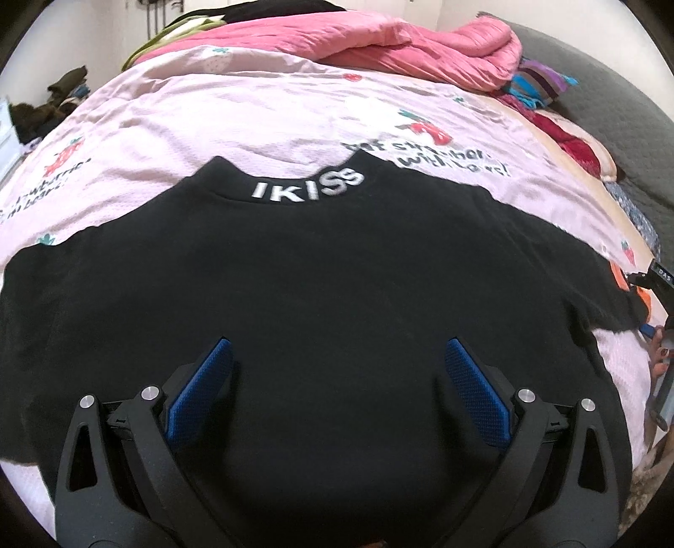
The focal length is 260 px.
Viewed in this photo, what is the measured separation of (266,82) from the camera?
0.334m

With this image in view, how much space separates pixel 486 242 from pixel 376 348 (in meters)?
0.129

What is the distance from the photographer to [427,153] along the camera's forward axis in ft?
0.893

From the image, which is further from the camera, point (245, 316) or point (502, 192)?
point (502, 192)

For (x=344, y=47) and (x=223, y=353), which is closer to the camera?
(x=223, y=353)

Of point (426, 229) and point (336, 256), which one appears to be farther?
point (426, 229)

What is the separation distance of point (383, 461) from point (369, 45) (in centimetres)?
92.0

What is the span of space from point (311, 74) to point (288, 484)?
595 millimetres

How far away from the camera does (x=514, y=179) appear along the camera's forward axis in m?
0.280

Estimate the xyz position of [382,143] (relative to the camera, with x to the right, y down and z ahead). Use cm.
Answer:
(5.2, -14.3, 27.0)

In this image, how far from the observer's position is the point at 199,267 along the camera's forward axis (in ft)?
0.436

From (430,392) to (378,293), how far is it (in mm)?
61

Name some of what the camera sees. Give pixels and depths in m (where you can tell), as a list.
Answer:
- rumpled pink quilt (379, 38)
- collar (307, 187): 0.192 m
- grey padded headboard (610, 97)
- pink strawberry blanket (269, 118): 0.273 m

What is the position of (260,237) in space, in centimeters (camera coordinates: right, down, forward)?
(-4.7, -1.9, 15.5)

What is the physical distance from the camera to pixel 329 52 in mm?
512

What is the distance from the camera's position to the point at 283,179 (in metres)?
0.197

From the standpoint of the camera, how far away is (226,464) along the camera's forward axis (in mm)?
80

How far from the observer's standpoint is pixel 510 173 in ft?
0.943
